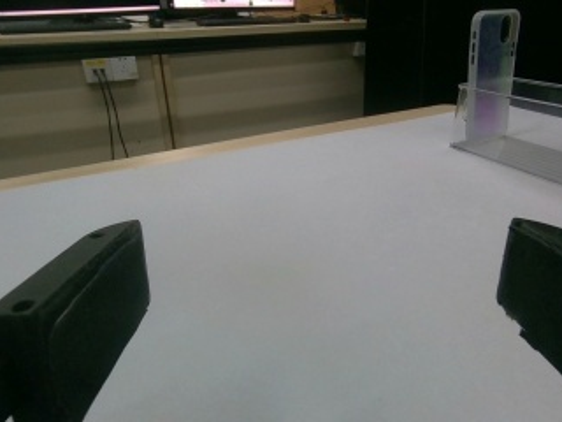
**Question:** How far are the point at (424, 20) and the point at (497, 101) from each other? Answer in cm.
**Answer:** 114.3 cm.

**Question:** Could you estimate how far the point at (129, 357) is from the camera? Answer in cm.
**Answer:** 19.9 cm.

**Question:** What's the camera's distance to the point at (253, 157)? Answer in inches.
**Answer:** 17.0 in.

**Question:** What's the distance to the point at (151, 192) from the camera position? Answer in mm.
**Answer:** 362 mm.

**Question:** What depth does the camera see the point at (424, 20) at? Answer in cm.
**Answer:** 134.8 cm.

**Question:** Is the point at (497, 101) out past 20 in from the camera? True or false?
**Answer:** False.

